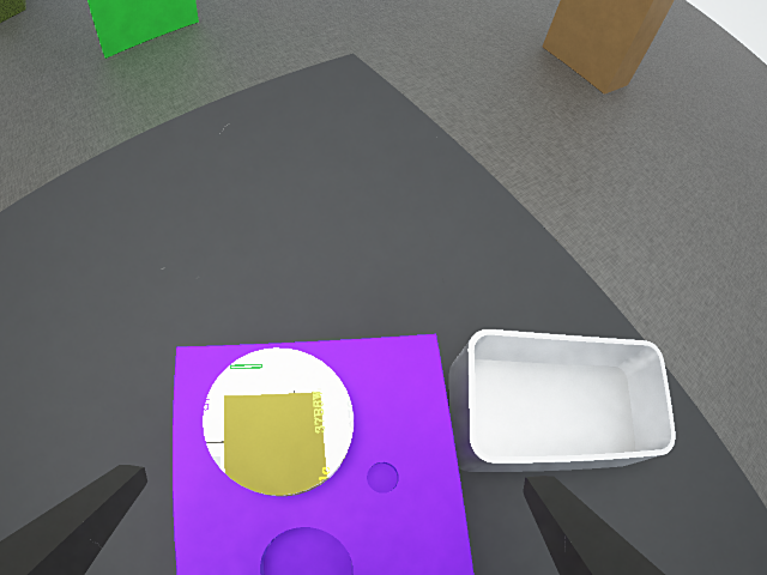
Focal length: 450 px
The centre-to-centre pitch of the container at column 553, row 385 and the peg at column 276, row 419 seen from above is 14.1 cm.
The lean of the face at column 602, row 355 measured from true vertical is 0 deg.
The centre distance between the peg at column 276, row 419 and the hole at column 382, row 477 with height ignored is 4.3 cm.
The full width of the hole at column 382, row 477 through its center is 1.2 cm.
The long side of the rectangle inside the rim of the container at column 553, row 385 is 11.3 cm.
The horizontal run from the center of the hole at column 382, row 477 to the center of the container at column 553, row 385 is 10.7 cm.
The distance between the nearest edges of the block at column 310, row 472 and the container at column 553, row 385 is 1.3 cm.
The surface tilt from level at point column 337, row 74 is 0 deg.
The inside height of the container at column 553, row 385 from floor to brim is 3.4 cm.
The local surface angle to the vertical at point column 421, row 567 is 90 deg.
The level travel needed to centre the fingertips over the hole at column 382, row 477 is 2.2 cm.
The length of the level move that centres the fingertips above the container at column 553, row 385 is 12.9 cm.
